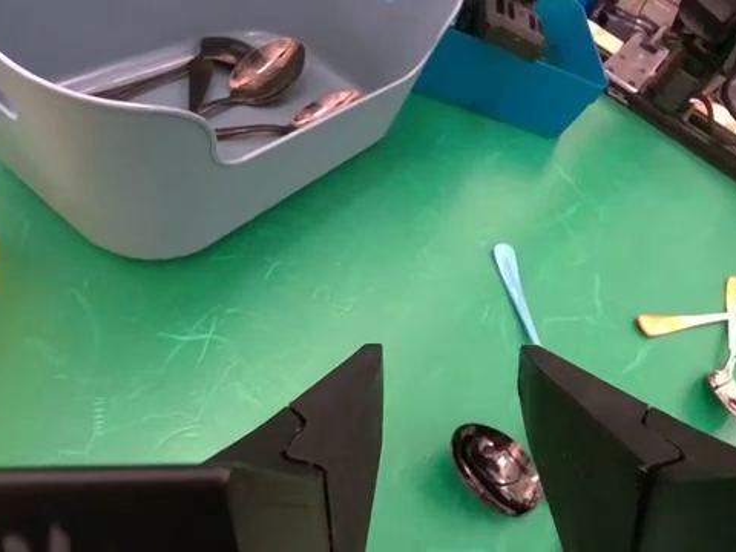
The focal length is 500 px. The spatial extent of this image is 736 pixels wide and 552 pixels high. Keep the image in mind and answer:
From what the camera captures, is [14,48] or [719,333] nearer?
[14,48]

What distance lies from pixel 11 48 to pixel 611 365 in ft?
1.334

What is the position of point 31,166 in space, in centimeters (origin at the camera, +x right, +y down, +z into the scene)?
(-15.0, -4.9, 23.4)

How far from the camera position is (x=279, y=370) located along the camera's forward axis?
0.262 meters

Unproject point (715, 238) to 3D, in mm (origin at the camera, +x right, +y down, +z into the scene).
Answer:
(331, -36, 446)

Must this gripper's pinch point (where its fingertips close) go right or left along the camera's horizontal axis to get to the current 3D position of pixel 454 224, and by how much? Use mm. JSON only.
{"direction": "right", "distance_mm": 46}

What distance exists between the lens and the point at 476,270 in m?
0.341

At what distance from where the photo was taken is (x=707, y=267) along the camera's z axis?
1.364ft

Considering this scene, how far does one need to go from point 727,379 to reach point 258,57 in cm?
40.7

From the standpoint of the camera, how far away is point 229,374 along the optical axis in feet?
0.835

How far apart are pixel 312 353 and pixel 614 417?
8.50 inches

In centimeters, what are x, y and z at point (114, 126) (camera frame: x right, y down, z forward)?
(-8.9, -5.3, 18.3)

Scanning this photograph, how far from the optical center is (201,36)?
15.24 inches

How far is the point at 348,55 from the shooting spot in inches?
15.61

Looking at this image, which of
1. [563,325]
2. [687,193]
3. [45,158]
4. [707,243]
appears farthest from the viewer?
[687,193]

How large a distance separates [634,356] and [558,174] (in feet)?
0.605

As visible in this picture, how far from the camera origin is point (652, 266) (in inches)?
15.63

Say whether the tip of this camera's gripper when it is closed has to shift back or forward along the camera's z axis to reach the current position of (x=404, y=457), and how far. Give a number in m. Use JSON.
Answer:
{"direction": "forward", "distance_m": 0.142}

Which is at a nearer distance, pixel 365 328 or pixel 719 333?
pixel 365 328

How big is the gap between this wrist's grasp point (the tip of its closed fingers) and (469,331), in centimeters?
20.6

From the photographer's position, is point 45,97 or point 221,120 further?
point 221,120

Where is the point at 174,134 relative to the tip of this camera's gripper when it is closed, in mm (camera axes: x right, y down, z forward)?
(-91, -73, 84)

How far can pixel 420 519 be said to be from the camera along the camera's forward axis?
0.233 meters

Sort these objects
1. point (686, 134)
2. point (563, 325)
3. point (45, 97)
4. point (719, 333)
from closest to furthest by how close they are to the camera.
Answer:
point (45, 97) → point (563, 325) → point (719, 333) → point (686, 134)

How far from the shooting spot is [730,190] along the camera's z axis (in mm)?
509

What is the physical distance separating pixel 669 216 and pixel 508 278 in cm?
22.1
